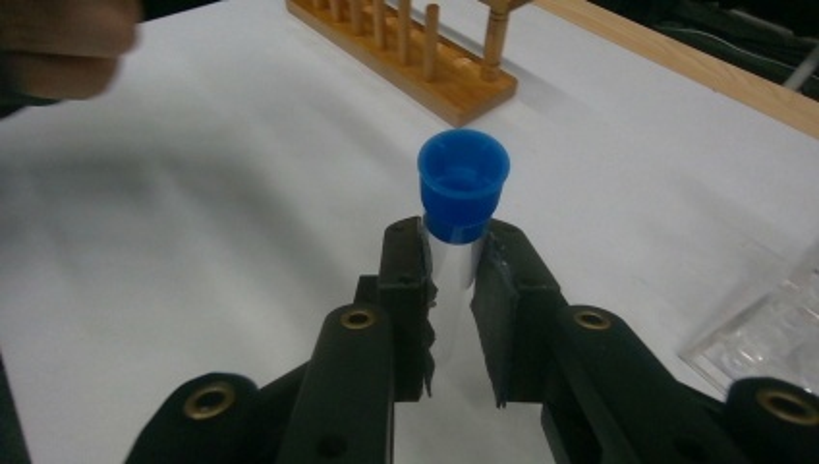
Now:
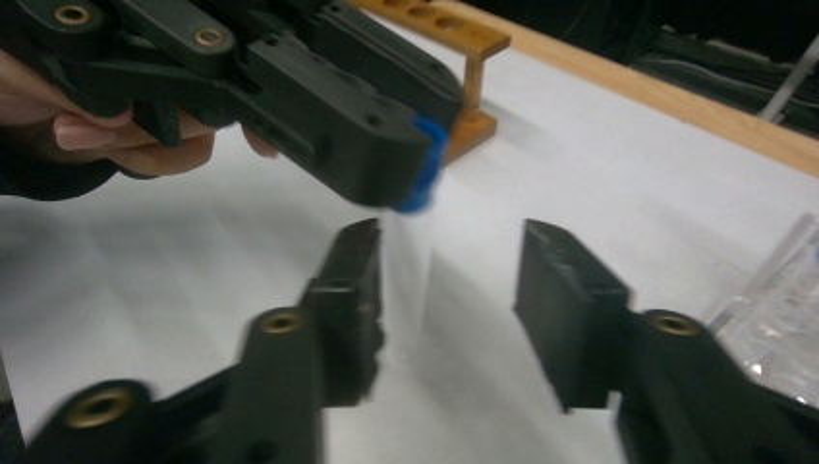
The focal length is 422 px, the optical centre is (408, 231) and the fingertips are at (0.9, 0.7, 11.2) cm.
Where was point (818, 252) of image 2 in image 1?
out of view
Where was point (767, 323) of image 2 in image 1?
[814, 309]
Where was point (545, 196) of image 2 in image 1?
[565, 164]
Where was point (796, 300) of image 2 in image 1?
out of view
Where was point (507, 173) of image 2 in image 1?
[525, 137]
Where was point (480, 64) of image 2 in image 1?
[504, 17]
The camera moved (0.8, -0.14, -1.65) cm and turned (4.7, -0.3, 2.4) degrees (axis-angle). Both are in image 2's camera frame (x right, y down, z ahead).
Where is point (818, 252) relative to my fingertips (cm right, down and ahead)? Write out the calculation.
Same point in image 1: out of view, so can't triangulate
Estimated depth ≈ 18.5 cm
Right of the camera = (x − centre x) × depth / focal length = (818 − 408) × 18.5 / 422 = 18.0 cm
Down from the camera = (y − centre y) × depth / focal length = (252 − 231) × 18.5 / 422 = 0.9 cm
Offset = (right, down, depth) − fingertips = (18.0, 0.9, 18.5) − (0.9, 0.7, 11.2) = (17.1, 0.2, 7.3) cm
Between the fingers? no
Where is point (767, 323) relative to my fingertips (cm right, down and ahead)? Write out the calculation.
Same point in image 1: (814, 309)
Lens distortion: small
Without the rotation = (814, 309) rotated by (-4.7, 0.3, -2.4) degrees = (829, 328)
Shift in x = 829 − 767 = 62 px
Pixels from centre = 829 − 408 = 421 px
Depth = (focal length × move right − pixels from centre × move ahead) / shift = (422 × 0.8 − 421 × (-1.65)) / 62 = (337.6 − (-694.65)) / 62 = 1032.25 / 62 = 16.6 cm
Right of the camera ≈ 14.3 cm
Down from the camera ≈ 3.7 cm
Offset = (right, down, depth) − fingertips = (14.3, 3.7, 16.6) − (0.9, 0.7, 11.2) = (13.4, 3.0, 5.4) cm
Between the fingers? no
